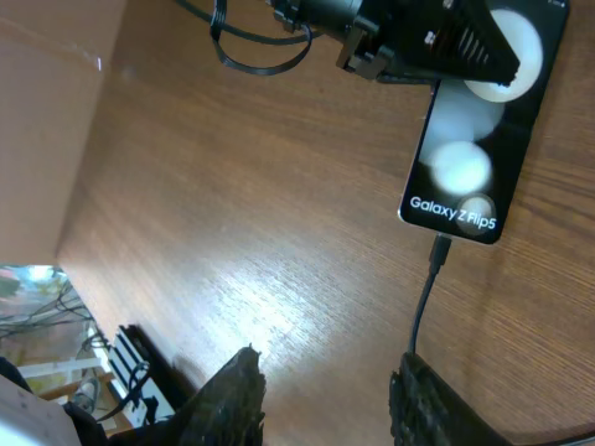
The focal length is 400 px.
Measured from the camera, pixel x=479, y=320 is 10.3 inches away.
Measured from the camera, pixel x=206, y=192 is 19.4 inches away.
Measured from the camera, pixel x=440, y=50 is 8.5 inches away.
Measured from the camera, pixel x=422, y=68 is 8.7 inches away.
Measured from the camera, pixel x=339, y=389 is 13.0 inches away.
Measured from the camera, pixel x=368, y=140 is 13.5 inches away.
